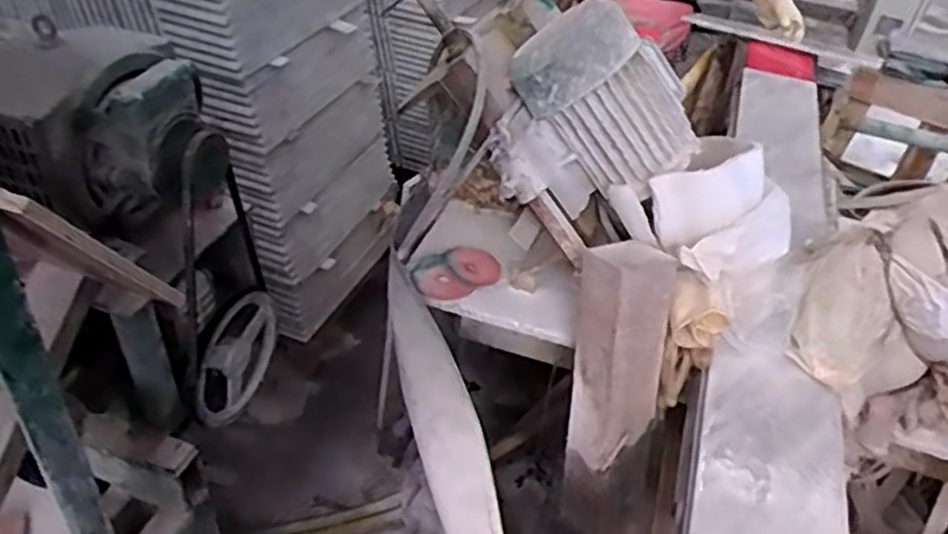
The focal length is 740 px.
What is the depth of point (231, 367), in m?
1.067
